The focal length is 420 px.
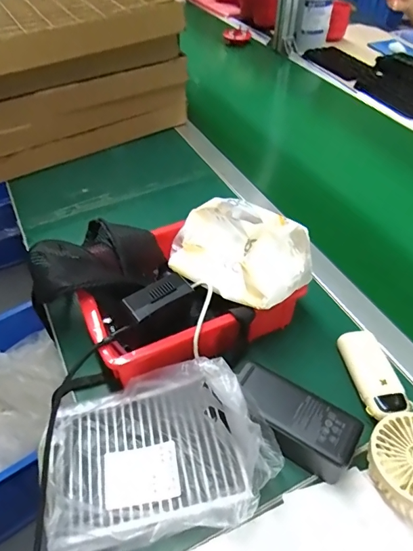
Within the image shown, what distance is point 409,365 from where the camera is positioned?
507mm

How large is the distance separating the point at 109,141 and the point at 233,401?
63.7 centimetres

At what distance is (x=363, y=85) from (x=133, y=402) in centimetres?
100.3

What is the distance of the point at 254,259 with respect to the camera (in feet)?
1.443

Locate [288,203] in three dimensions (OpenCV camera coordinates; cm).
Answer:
(29.0, -25.6, 147.7)

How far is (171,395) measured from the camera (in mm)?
434

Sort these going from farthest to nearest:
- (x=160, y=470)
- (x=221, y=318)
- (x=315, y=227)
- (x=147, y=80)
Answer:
(x=315, y=227)
(x=147, y=80)
(x=221, y=318)
(x=160, y=470)

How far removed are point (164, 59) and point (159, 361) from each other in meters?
0.619

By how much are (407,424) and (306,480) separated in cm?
11.3

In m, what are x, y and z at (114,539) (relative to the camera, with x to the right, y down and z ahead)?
(-0.080, 0.229, 0.360)

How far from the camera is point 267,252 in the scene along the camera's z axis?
0.442 m

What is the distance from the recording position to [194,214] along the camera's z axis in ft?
1.758

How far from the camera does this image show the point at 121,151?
845 millimetres

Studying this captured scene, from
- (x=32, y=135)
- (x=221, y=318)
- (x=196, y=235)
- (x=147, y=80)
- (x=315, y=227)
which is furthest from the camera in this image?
(x=315, y=227)

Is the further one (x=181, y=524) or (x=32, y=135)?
(x=32, y=135)

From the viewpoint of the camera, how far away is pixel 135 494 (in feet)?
1.257

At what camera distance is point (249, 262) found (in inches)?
17.30

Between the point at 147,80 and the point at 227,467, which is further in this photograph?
the point at 147,80

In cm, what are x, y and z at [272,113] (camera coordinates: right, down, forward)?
(22.6, -55.6, 142.7)

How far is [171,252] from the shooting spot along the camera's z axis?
21.12 inches

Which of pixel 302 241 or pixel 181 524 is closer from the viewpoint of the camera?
pixel 181 524

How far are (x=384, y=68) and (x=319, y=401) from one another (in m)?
1.043

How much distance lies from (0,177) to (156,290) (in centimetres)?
47.0
